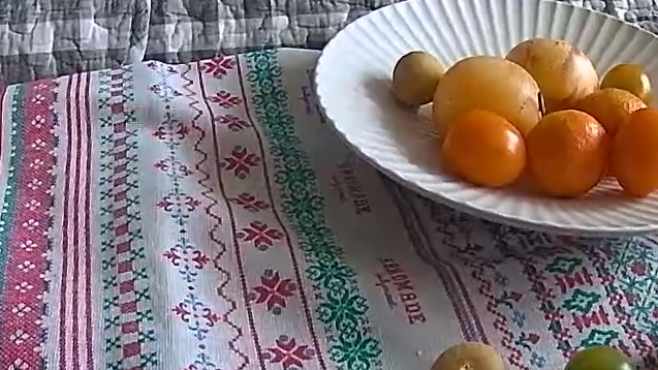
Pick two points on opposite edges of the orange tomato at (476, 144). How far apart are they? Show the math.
Actual size ≈ 3.5 cm
Opposite edges: (447, 131), (524, 166)
Size in pixels = √((524 - 447)² + (166 - 131)²) = 85 px
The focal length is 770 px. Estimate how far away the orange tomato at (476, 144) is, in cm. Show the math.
Distance = focal length × actual size / size in pixels = 770 × 3.5 / 85 = 31.7 cm
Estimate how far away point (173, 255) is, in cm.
29.9
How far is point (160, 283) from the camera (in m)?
0.29
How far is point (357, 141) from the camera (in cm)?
30.8
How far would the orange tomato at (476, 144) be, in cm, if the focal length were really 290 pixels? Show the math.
Distance = focal length × actual size / size in pixels = 290 × 3.5 / 85 = 11.9 cm
